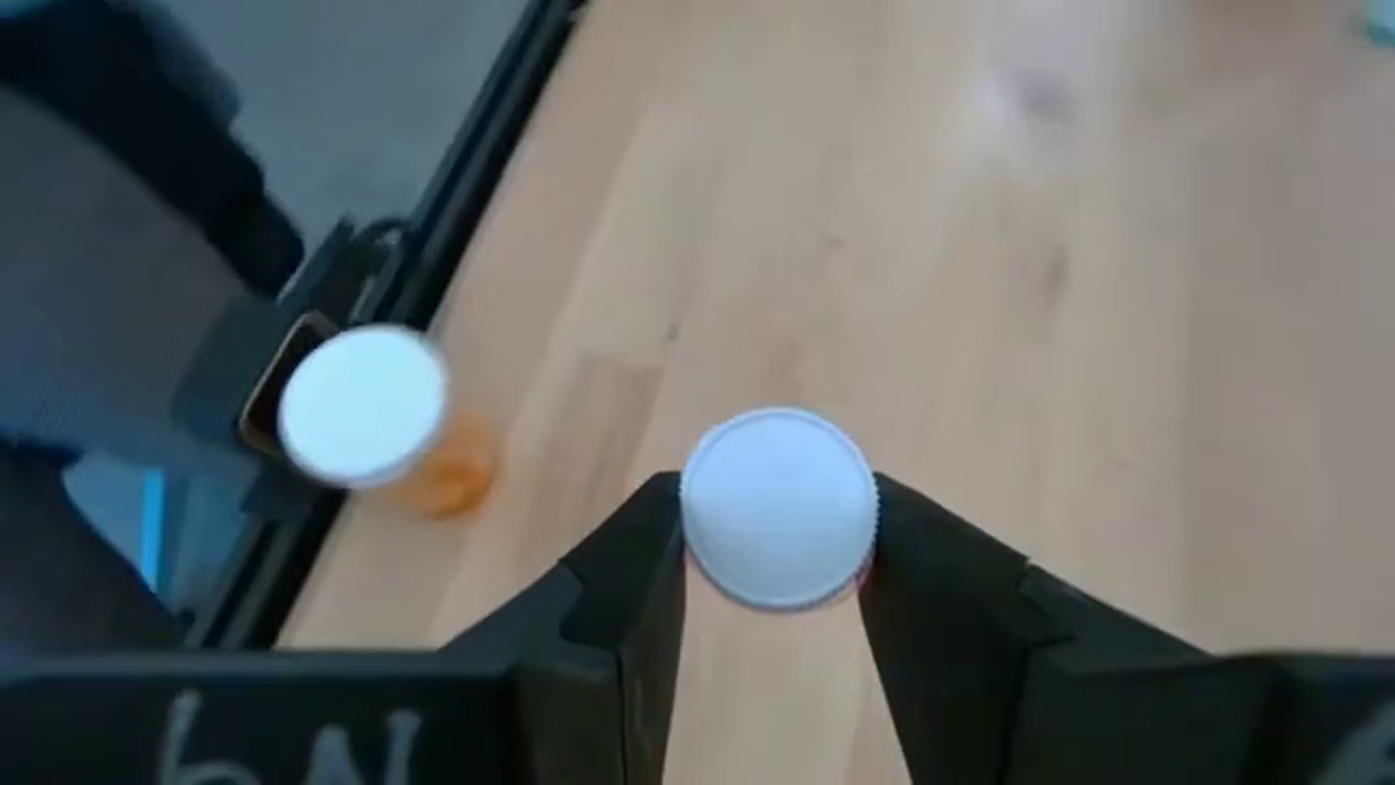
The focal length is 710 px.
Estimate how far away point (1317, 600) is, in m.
0.23
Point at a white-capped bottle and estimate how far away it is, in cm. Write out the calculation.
Pixel: (779, 502)
Edges: (778, 408), (778, 611)
Span in the image = 611 - 408 = 203 px
Physical span: about 2.7 cm
Distance from the camera = focal length * physical span / span in the image = 710 * 2.7 / 203 = 9.4 cm
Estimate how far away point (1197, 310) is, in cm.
27.2
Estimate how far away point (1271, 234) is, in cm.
28.5
